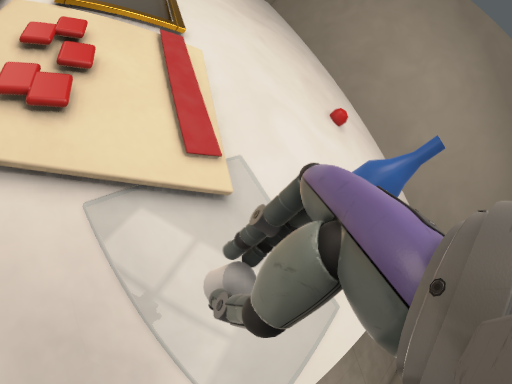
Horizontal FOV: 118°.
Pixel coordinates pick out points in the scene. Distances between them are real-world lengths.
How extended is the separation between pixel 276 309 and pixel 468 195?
243.0 centimetres

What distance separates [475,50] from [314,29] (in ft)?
6.603

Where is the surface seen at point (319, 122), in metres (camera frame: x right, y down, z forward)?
(0.250, -0.274, 0.936)

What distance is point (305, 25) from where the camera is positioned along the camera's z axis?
2.825m

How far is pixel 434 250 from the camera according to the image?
53 mm

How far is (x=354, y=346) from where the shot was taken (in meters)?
1.506

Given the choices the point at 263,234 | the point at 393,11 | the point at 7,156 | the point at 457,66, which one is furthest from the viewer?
the point at 393,11

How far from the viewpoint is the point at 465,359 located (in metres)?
0.022

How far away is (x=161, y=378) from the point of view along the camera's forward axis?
216 millimetres

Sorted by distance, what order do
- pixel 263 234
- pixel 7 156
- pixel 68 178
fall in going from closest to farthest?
1. pixel 263 234
2. pixel 7 156
3. pixel 68 178

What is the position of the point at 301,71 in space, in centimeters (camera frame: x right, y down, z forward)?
(24.1, -63.9, 120.3)

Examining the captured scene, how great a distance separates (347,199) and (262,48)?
1.133m

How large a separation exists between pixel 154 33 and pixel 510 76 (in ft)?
8.896

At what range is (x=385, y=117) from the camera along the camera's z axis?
2.206m

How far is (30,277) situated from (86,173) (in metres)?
0.145

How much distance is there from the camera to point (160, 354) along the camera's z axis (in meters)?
0.233

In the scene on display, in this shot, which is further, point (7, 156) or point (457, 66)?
point (457, 66)

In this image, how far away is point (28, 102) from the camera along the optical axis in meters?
0.218

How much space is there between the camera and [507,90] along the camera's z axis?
1.263m

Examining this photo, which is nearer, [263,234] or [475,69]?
[263,234]

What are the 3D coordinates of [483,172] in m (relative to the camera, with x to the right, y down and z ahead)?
(1.983, -0.170, 1.529)

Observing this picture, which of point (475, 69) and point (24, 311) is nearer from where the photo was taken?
point (24, 311)

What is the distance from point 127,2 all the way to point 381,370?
2.754 m
